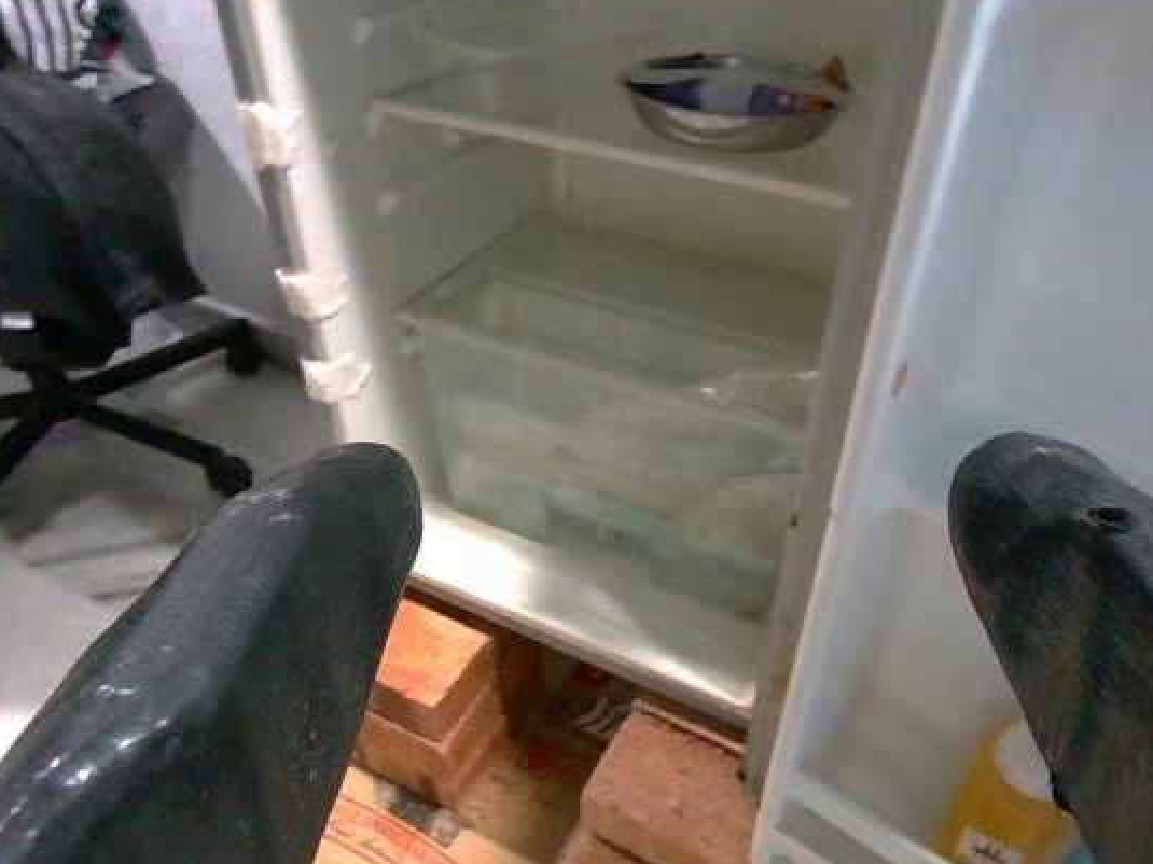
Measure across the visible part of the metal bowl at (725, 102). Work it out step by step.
True size ≈ 14.4 cm
Opposite edges: (630, 102), (845, 102)
Size in the image = 845 - 630 = 215 px
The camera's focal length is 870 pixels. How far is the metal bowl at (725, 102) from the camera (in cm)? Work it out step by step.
Depth = focal length * true size / size in the image = 870 * 14.4 / 215 = 58.3 cm
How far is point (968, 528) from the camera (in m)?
0.099
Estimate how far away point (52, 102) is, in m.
0.936
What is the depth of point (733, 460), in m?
0.677
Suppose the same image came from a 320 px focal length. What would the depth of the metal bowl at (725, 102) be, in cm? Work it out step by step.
Depth = focal length * true size / size in the image = 320 * 14.4 / 215 = 21.4 cm
